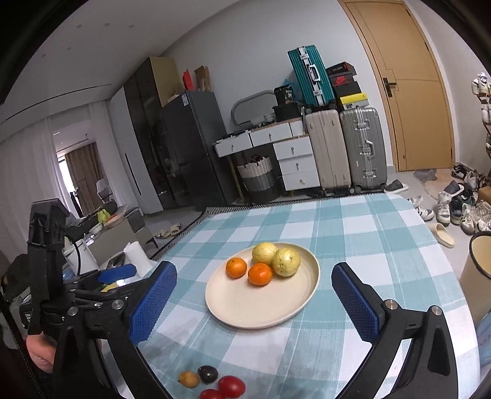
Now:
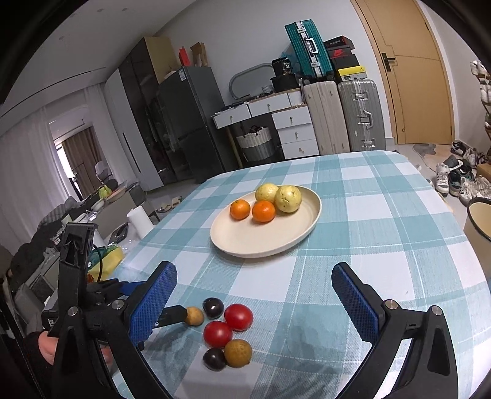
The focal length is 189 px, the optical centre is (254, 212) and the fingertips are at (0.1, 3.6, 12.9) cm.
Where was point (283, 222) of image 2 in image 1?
[280, 288]
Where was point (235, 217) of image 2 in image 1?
[231, 276]
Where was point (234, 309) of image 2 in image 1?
[228, 381]
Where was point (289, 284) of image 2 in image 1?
[282, 357]
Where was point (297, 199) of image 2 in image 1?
[295, 264]
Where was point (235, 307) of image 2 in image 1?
[228, 378]
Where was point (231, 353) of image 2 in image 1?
out of view
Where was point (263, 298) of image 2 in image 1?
[256, 369]
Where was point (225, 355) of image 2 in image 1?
out of view
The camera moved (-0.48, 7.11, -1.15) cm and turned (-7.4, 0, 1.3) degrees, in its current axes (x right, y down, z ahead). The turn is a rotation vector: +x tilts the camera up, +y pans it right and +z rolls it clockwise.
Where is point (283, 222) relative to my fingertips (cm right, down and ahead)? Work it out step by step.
In image 1: (280, 288)
Lens distortion: too large to triangulate
Depth by eye ≈ 34.1 cm
Right of the camera = (x - centre x) × depth / focal length = (283 - 254) × 34.1 / 189 = 5.2 cm
Down from the camera = (y - centre y) × depth / focal length = (222 - 212) × 34.1 / 189 = 1.8 cm
Offset = (right, down, depth) - fingertips = (5.2, 1.8, 34.1) - (0.1, 3.6, 12.9) = (5.1, -1.8, 21.2) cm
Would the fingertips close on that exact spot? no
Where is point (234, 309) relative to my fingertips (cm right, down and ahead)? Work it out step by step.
In image 1: (228, 381)
Lens distortion: too large to triangulate
Depth by eye ≈ 18.6 cm
Right of the camera ≈ -2.1 cm
Down from the camera ≈ 10.6 cm
Offset = (right, down, depth) - fingertips = (-2.1, 10.6, 18.6) - (0.1, 3.6, 12.9) = (-2.2, 7.0, 5.7) cm
Would the fingertips close on that exact spot? no
